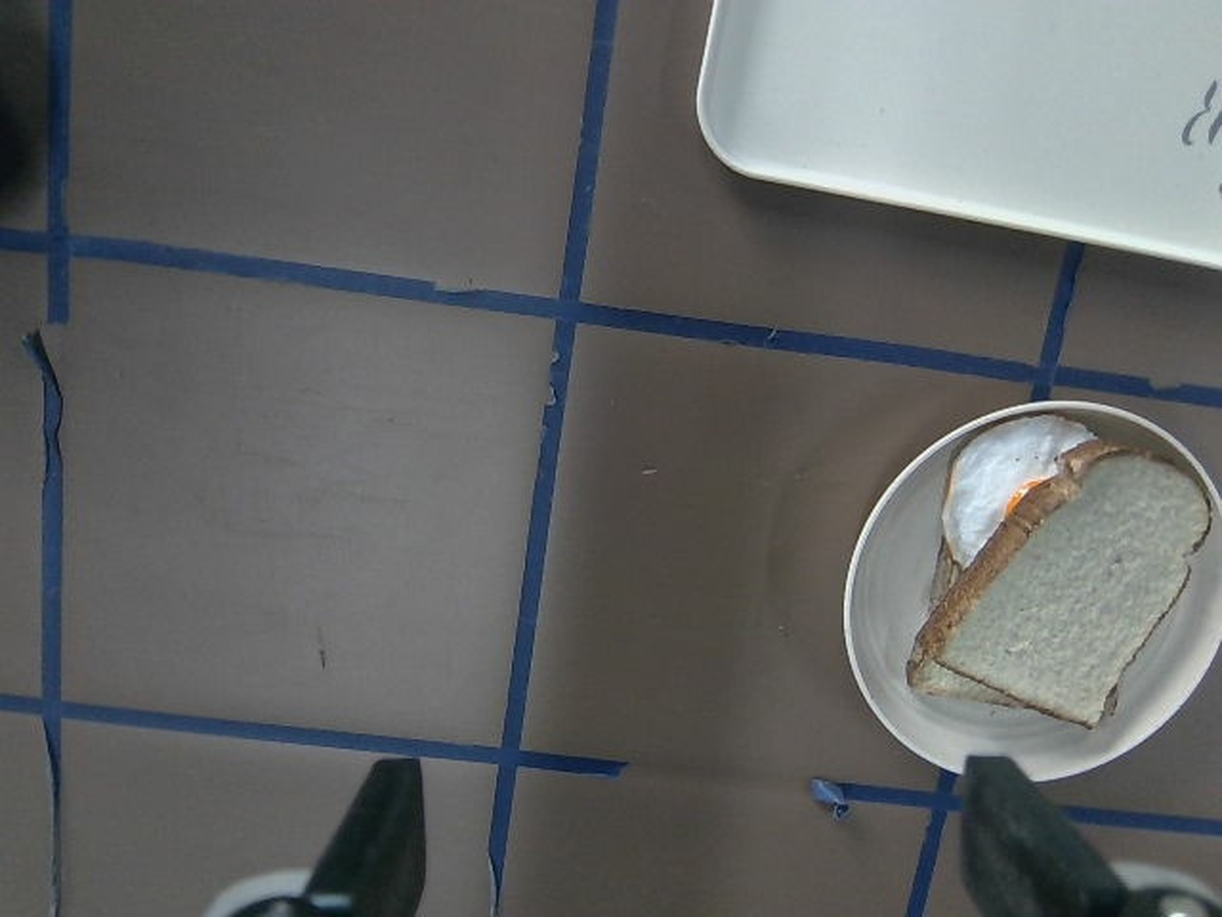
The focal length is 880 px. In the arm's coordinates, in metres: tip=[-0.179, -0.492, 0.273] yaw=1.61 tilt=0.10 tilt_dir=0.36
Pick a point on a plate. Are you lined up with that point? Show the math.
Plate: at (948, 730)
Spot straight below the gripper: (622, 459)
Error right in the image ≈ 0.171 m
Error up in the image ≈ -0.149 m
Image right, in the arm's axes = (cos(yaw), sin(yaw)) = (cos(1.61), sin(1.61)) = (-0.039, 0.999)
Image up, in the arm's axes = (-sin(yaw), cos(yaw)) = (-0.999, -0.039)
Move = error right × image right + error up × image up = 0.171 × (-0.039, 0.999) + (-0.149) × (-0.999, -0.039) = (0.142, 0.177) m
New position = tip + move = (-0.179, -0.492) + (0.142, 0.177) = (-0.037, -0.315) m
Length of the move = √(0.142² + 0.177²) = 0.227 m
Lined up (within 0.02 m)? 0.227 ≥ 0.02, so no
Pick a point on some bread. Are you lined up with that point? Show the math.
Bread: at (1045, 619)
Spot straight below the gripper: (622, 459)
Error right in the image ≈ 0.204 m
Error up in the image ≈ -0.077 m
Image right, in the arm's axes = (cos(yaw), sin(yaw)) = (cos(1.61), sin(1.61)) = (-0.039, 0.999)
Image up, in the arm's axes = (-sin(yaw), cos(yaw)) = (-0.999, -0.039)
Move = error right × image right + error up × image up = 0.204 × (-0.039, 0.999) + (-0.077) × (-0.999, -0.039) = (0.069, 0.207) m
New position = tip + move = (-0.179, -0.492) + (0.069, 0.207) = (-0.110, -0.285) m
Length of the move = √(0.069² + 0.207²) = 0.218 m
Lined up (within 0.02 m)? 0.218 ≥ 0.02, so no
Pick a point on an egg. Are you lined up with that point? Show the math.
Egg: at (1007, 459)
Spot straight below the gripper: (622, 459)
Error right in the image ≈ 0.185 m
Error up in the image ≈ 0.001 m
Image right, in the arm's axes = (cos(yaw), sin(yaw)) = (cos(1.61), sin(1.61)) = (-0.039, 0.999)
Image up, in the arm's axes = (-sin(yaw), cos(yaw)) = (-0.999, -0.039)
Move = error right × image right + error up × image up = 0.185 × (-0.039, 0.999) + 0.001 × (-0.999, -0.039) = (-0.008, 0.185) m
New position = tip + move = (-0.179, -0.492) + (-0.008, 0.185) = (-0.187, -0.307) m
Length of the move = √((-0.008)² + 0.185²) = 0.185 m
Lined up (within 0.02 m)? 0.185 ≥ 0.02, so no
